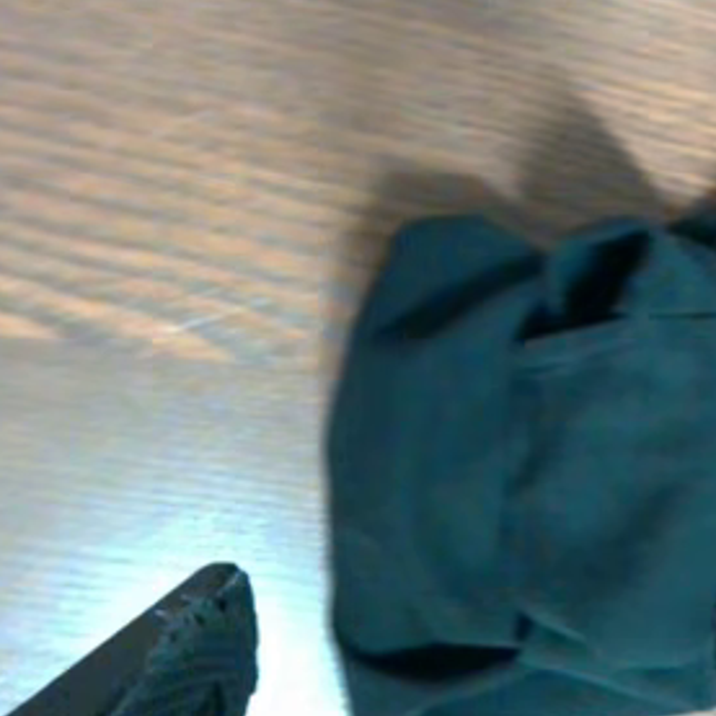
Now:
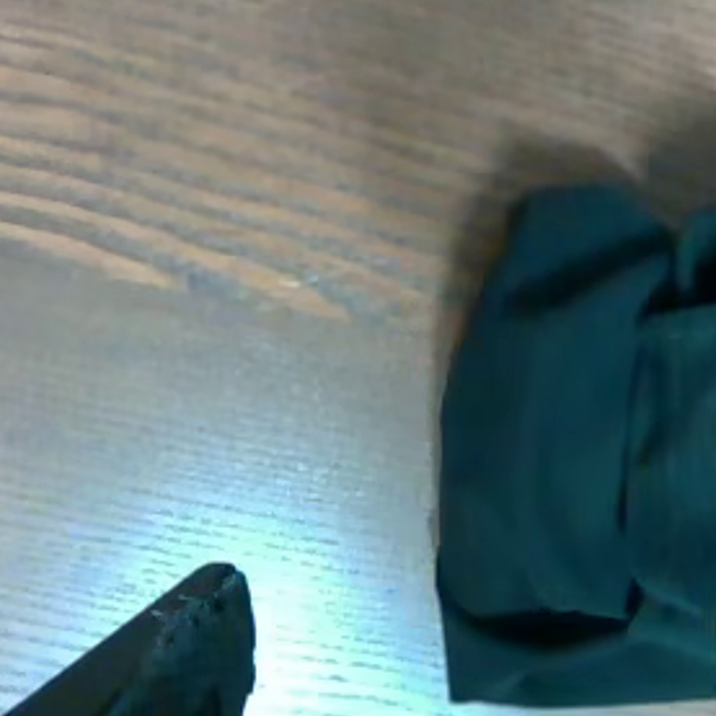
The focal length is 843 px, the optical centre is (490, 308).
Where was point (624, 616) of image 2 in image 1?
[514, 645]
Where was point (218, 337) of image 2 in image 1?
[98, 386]
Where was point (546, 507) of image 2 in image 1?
[429, 540]
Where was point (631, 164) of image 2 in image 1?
[510, 190]
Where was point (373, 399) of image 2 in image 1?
[261, 440]
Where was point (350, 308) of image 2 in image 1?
[233, 350]
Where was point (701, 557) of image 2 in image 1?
[582, 580]
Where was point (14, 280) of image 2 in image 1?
out of view
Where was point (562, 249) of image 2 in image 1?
[437, 280]
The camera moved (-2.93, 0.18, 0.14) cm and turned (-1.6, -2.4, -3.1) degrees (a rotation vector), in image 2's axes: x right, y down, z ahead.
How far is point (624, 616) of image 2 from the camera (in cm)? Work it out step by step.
Same point in image 1: (514, 645)
Lens distortion: small
Without the rotation = (514, 645) rotated by (1.6, 2.4, 3.1) degrees = (531, 620)
Disparity in x = 531 - 624 = -93 px
Pixels from centre = 531 - 490 = 41 px
Depth = (focal length * move right - pixels from centre * move ahead) / disparity = (843 * (-2.93) - 41 * 0.14) / (-93) = (-2469.99 - 5.74) / (-93) = -2475.73 / (-93) = 26.6 cm
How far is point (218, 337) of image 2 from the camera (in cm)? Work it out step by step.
Same point in image 1: (98, 386)
Lens distortion: small
Without the rotation = (98, 386) rotated by (1.6, 2.4, 3.1) degrees = (138, 341)
Disparity in x = 138 - 218 = -80 px
Pixels from centre = 138 - 490 = -352 px
Depth = (focal length * move right - pixels from centre * move ahead) / disparity = (843 * (-2.93) - (-352) * 0.14) / (-80) = (-2469.99 - (-49.28)) / (-80) = -2420.71 / (-80) = 30.3 cm
